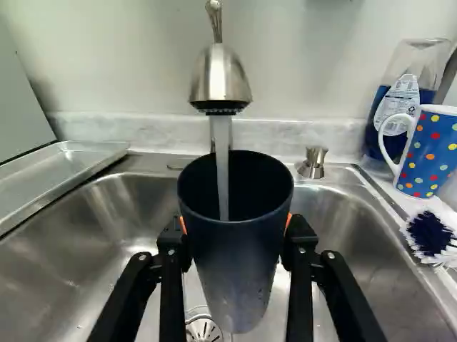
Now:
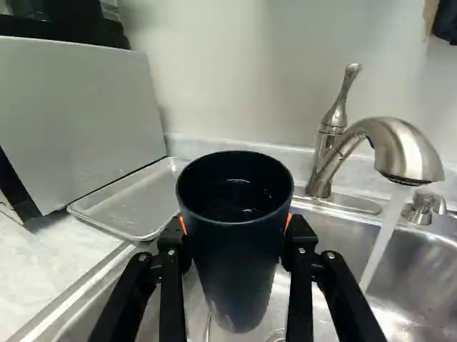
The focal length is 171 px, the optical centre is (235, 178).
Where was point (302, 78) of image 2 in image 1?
[190, 33]
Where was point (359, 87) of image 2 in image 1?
[250, 43]
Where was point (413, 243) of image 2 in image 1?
[310, 196]
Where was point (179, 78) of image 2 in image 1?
[50, 41]
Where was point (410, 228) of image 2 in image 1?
[307, 183]
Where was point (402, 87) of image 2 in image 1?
[289, 41]
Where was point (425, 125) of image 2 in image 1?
[316, 82]
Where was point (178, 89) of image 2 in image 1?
[52, 55]
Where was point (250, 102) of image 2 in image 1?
[141, 66]
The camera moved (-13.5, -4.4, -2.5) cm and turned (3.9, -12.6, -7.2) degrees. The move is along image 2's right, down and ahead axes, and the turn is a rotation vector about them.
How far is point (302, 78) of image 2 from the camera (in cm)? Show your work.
Same point in image 1: (190, 33)
Lens distortion: small
Without the rotation = (190, 33) rotated by (-3.9, 12.6, 7.2) degrees = (246, 53)
Disparity in x = 246 - 302 = -56 px
Pixels from centre = 246 - 235 = 11 px
Depth = (focal length * move right - pixels from centre * move ahead) / disparity = (171 * (-13.5) - 11 * (-2.5)) / (-56) = (-2308.5 - (-27.5)) / (-56) = -2281 / (-56) = 40.7 cm
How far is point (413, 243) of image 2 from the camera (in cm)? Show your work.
Same point in image 1: (310, 196)
Lens distortion: too large to triangulate
Depth ~ 31.9 cm
